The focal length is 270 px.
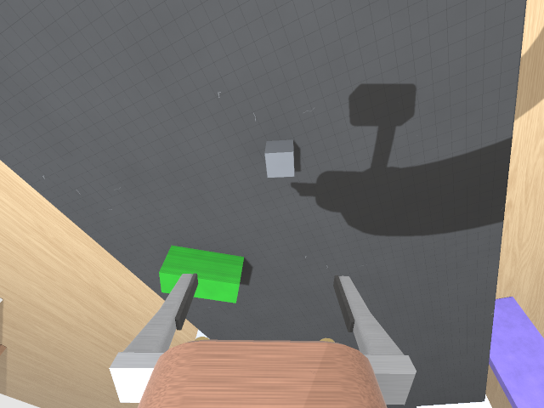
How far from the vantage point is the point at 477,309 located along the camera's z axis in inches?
18.23

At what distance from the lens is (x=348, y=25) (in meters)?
0.222

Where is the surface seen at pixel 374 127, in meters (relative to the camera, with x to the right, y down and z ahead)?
(0.105, -0.078, 0.274)

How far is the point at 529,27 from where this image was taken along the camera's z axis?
77.5 cm

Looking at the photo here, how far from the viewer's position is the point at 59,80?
0.260 meters

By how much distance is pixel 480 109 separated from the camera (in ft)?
0.844

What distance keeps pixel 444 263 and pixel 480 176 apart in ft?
0.493

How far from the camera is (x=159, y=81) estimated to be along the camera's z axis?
0.256 m

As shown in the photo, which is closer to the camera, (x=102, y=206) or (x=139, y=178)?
(x=139, y=178)

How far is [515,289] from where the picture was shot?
1.517 m

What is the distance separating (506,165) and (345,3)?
0.795 ft

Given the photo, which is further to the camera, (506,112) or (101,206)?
(101,206)

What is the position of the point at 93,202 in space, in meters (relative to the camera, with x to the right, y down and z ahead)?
(-0.236, -0.002, 0.355)

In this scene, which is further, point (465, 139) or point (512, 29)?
point (465, 139)

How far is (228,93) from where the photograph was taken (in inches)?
10.23

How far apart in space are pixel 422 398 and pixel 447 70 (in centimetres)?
85.7

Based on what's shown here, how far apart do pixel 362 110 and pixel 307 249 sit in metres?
0.206
